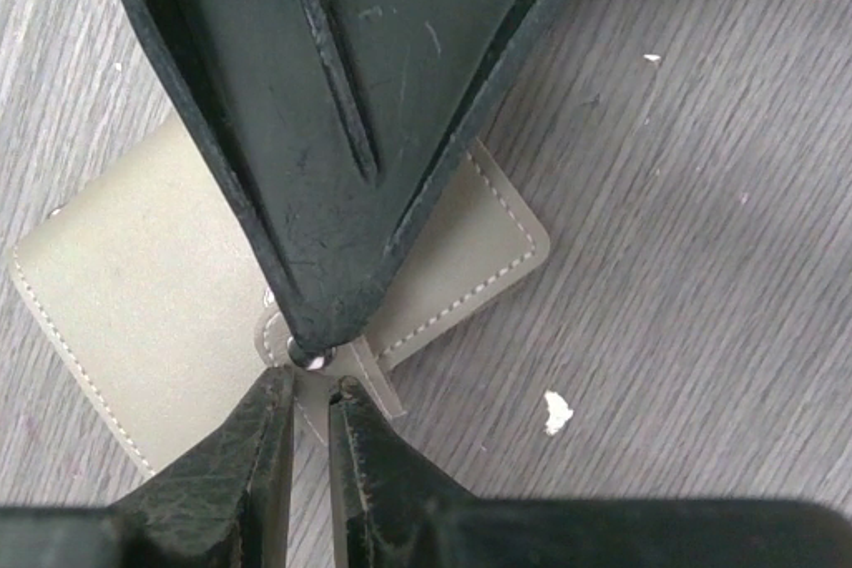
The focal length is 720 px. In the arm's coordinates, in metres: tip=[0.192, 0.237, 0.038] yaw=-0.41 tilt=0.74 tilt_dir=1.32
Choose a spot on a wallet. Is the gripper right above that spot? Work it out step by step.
Wallet: pixel (137, 274)
Going straight down, the gripper lands at: (327, 359)
Gap right in the image ≈ -0.040 m
Gap up in the image ≈ 0.023 m
Image right, in the arm's axes = (cos(yaw), sin(yaw)) = (cos(-0.41), sin(-0.41)) = (0.917, -0.399)
Image up, in the arm's axes = (-sin(yaw), cos(yaw)) = (0.399, 0.917)
Move = gap right * image right + gap up * image up = -0.040 * (0.917, -0.399) + 0.023 * (0.399, 0.917) = (-0.028, 0.037) m
New position = tip + move = (0.192, 0.237) + (-0.028, 0.037) = (0.164, 0.274) m
Distance to move = sqrt((-0.028)^2 + 0.037^2) = 0.046 m
Lined up (within 0.02 m)? 0.046 >= 0.02, so no
